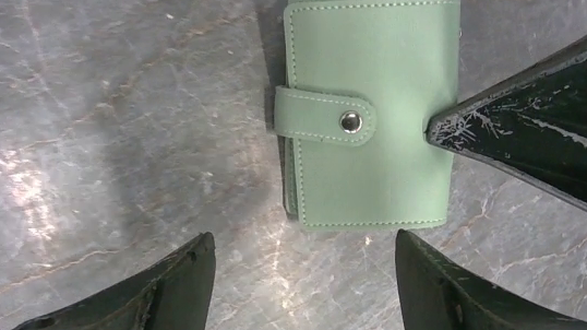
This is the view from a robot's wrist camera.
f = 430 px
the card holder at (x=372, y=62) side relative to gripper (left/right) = right
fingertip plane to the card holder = 7.8 cm
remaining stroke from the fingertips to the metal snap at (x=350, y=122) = 6.4 cm
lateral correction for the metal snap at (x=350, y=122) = right
